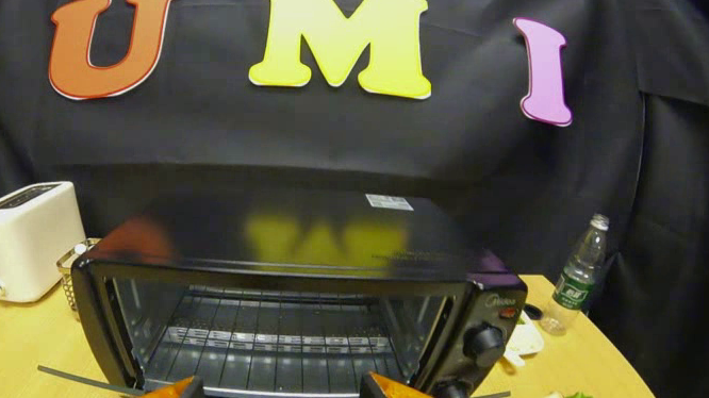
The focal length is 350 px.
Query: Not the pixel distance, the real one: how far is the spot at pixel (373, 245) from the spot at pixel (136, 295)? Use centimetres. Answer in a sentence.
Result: Going straight from the spot at pixel (373, 245) to the spot at pixel (136, 295) covers 18.7 centimetres.
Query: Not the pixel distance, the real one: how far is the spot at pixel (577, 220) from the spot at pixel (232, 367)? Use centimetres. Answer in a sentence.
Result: Going straight from the spot at pixel (577, 220) to the spot at pixel (232, 367) covers 81.0 centimetres.
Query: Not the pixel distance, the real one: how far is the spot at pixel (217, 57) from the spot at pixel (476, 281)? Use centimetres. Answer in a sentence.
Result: Going straight from the spot at pixel (217, 57) to the spot at pixel (476, 281) covers 54.0 centimetres.
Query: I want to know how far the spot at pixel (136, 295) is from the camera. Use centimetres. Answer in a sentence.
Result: Seen from the camera, the spot at pixel (136, 295) lies at a depth of 21.3 centimetres.
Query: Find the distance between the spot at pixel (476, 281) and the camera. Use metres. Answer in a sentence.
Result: Along the camera's viewing axis, the spot at pixel (476, 281) is 0.202 metres out.
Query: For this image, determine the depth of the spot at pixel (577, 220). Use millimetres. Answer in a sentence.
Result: The camera sees the spot at pixel (577, 220) at a depth of 704 millimetres.
